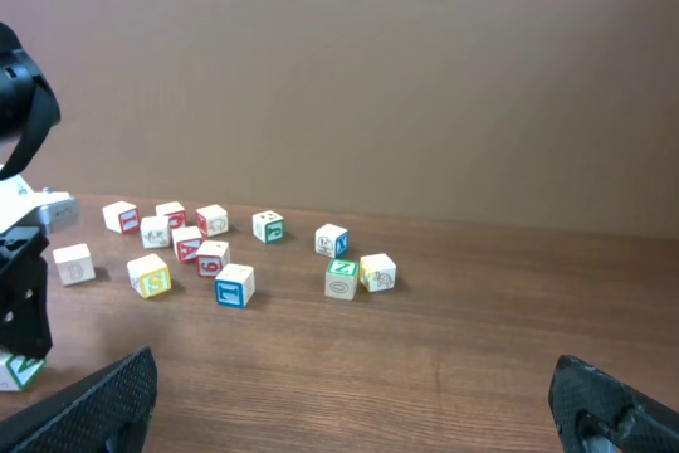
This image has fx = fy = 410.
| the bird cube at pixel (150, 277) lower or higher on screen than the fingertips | Higher |
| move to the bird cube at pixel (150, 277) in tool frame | 0.21 m left, then 0.15 m down, then 0.28 m forward |
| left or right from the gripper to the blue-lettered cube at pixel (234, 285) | Left |
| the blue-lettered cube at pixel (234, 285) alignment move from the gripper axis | 0.12 m left, then 0.15 m down |
